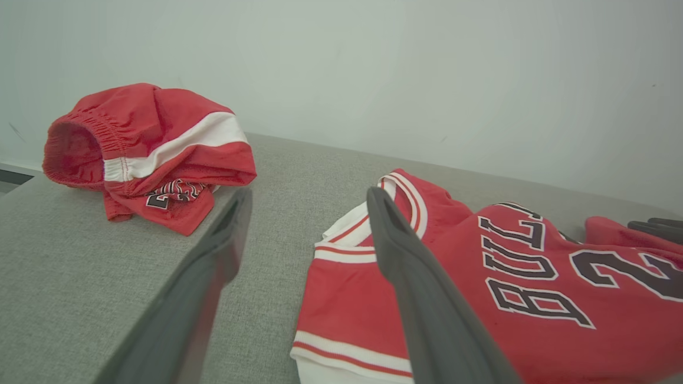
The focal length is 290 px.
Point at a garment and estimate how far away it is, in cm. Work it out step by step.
Position in the image: (147, 145)
Edges: (139, 215), (164, 89)
Size in the image = sqrt((164 - 139)**2 + (215 - 89)**2) = 128 px
True size ~ 11.6 cm
Depth = focal length * true size / size in the image = 290 * 11.6 / 128 = 26.3 cm
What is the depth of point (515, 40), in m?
0.53
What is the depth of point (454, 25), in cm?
52.3
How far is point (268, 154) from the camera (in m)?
0.41
